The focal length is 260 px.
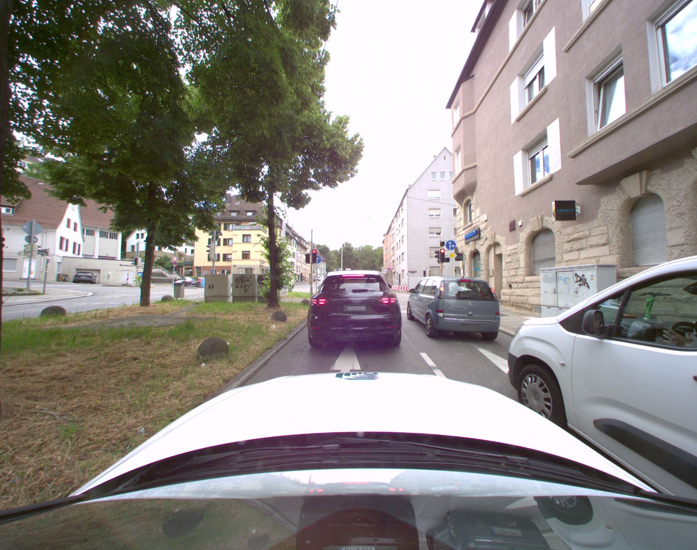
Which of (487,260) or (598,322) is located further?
(487,260)

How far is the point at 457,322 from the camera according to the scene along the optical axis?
243 inches

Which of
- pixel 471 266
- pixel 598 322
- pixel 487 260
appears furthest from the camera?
pixel 471 266

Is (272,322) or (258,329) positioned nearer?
(258,329)

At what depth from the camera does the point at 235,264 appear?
47.1m

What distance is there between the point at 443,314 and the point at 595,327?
4223mm

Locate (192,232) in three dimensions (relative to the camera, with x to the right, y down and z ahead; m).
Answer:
(-5.61, -1.42, 9.12)

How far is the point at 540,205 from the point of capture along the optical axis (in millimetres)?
9725

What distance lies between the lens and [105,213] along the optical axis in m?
9.54

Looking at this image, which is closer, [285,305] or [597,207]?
[597,207]

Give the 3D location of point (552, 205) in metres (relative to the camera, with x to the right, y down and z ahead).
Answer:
(6.27, -2.11, 8.20)

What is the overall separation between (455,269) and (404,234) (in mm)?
9036

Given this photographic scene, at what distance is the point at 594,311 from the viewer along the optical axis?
2.18m

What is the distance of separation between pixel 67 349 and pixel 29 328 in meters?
3.35

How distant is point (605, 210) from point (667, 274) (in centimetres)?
751

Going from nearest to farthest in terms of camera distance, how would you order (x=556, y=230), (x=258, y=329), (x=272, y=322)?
(x=258, y=329) → (x=272, y=322) → (x=556, y=230)

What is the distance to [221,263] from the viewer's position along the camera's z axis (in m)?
50.5

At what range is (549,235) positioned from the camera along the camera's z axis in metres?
9.66

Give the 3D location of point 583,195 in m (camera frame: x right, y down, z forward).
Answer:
(6.94, -2.30, 7.85)

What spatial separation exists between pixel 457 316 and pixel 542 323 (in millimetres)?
3545

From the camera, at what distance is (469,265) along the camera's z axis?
16167 millimetres

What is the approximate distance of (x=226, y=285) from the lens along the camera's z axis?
12.6 metres

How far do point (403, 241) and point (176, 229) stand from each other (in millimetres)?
37115
